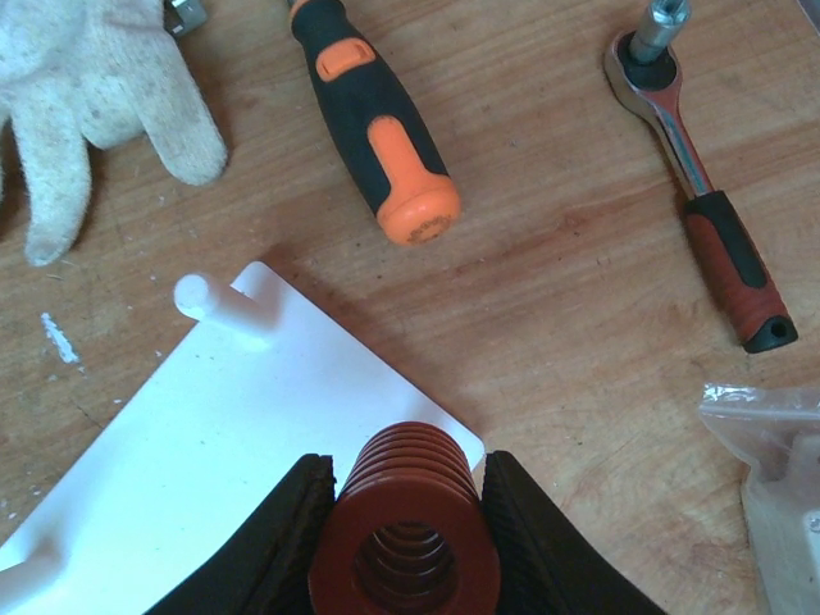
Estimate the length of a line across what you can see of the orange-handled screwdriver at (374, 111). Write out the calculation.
Physical size ≈ 3.4 cm
Edges: (331, 135), (406, 95)
Size in pixels = √((406 - 331)² + (135 - 95)²) = 85 px
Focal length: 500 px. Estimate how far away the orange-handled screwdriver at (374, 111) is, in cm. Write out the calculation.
Depth = focal length · physical size / size in pixels = 500 · 3.4 / 85 = 20.0 cm
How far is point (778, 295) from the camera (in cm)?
19.4
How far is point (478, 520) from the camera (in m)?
0.082
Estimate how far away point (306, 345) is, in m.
0.196
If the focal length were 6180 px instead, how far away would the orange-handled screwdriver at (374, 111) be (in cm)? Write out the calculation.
Depth = focal length · physical size / size in pixels = 6180 · 3.4 / 85 = 247.2 cm
